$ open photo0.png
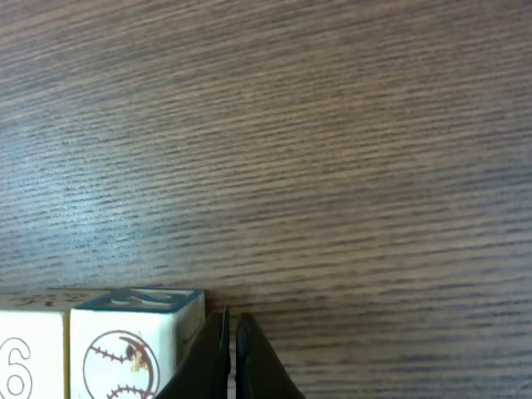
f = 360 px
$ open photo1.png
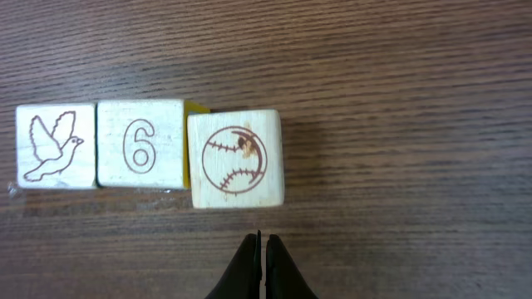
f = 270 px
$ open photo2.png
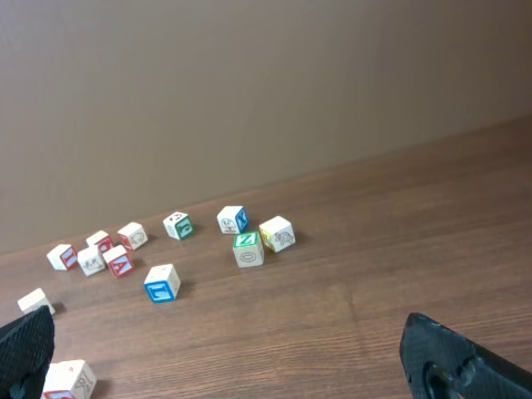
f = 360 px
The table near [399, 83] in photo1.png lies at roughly 10.8 centimeters from the camera.
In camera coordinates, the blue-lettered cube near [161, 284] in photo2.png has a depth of 40.6 centimeters.
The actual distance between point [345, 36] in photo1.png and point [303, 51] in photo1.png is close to 1.8 centimeters.
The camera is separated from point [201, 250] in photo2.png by 50.0 centimeters.
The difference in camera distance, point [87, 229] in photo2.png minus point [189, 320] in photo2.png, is 27.3 centimeters.
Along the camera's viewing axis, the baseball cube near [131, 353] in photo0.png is 8.6 centimeters out.
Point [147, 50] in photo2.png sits 53.0 centimeters from the camera.
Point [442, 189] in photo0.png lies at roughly 11.1 centimeters from the camera.
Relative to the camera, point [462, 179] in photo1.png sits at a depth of 10.6 centimeters.
